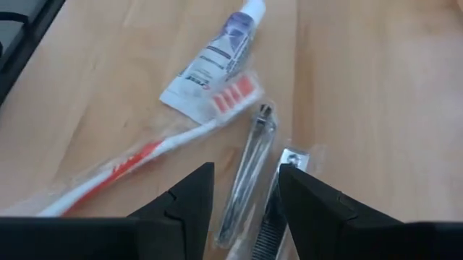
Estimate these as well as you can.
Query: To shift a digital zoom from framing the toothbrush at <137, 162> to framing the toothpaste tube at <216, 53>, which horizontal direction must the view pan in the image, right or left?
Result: right
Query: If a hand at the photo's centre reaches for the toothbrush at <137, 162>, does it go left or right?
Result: left
